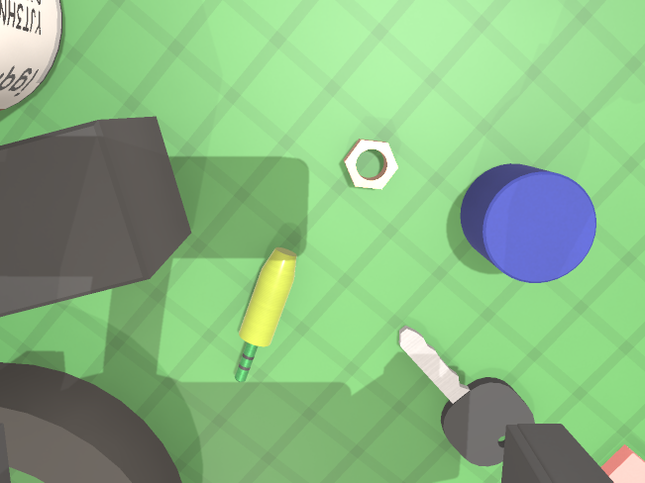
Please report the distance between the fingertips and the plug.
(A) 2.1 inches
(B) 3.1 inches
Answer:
A
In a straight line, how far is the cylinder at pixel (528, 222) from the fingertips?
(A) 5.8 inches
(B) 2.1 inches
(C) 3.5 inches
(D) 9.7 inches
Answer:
C
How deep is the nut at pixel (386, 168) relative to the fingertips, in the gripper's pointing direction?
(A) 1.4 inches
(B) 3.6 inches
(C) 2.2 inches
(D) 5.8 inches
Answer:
C
